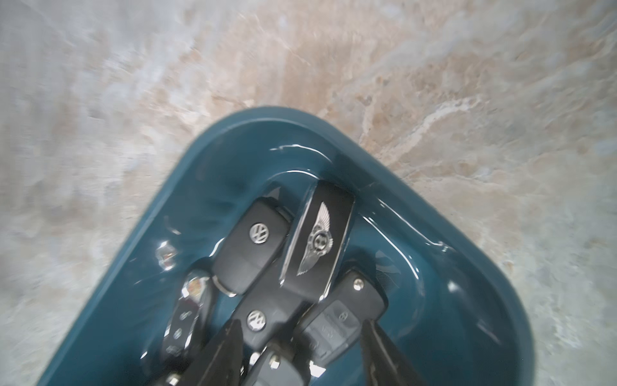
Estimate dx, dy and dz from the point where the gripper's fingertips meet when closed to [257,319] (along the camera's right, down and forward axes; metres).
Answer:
(-0.030, 0.023, 0.050)

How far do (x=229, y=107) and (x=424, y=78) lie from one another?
140 mm

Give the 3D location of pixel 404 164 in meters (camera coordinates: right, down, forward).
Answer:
(0.070, -0.023, 0.144)

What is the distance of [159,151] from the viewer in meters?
0.183

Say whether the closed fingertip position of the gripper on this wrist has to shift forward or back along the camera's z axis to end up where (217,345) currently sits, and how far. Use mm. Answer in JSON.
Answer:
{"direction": "back", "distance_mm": 22}

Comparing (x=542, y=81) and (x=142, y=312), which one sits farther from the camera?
(x=142, y=312)

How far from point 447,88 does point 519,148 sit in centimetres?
5.4

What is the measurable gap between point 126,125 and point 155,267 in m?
0.125

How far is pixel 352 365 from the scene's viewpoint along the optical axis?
0.152 m

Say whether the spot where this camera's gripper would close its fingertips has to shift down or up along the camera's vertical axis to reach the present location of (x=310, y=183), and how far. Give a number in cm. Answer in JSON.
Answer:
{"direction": "up", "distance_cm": 6.2}

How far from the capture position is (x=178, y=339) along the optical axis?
15.5 centimetres

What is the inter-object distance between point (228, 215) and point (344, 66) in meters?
0.130

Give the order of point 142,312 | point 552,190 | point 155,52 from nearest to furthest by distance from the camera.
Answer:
point 552,190 < point 142,312 < point 155,52

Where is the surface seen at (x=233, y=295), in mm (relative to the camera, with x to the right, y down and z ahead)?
(-48, 63, 156)

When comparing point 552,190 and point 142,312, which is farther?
point 142,312

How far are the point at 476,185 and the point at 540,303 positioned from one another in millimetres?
77

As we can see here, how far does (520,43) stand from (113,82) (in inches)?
11.84

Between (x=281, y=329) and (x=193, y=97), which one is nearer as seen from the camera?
(x=281, y=329)

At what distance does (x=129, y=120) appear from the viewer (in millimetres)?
187

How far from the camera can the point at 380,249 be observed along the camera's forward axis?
0.145 meters

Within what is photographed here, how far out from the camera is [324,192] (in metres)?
0.129

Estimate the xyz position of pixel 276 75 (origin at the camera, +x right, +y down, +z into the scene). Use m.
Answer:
(-0.018, -0.088, 0.161)

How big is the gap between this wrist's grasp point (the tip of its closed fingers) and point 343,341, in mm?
59

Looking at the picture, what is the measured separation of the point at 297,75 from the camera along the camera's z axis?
0.159 meters

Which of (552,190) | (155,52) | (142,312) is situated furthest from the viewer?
(155,52)

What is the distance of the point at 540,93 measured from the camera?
129 millimetres

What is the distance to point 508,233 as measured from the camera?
133 mm
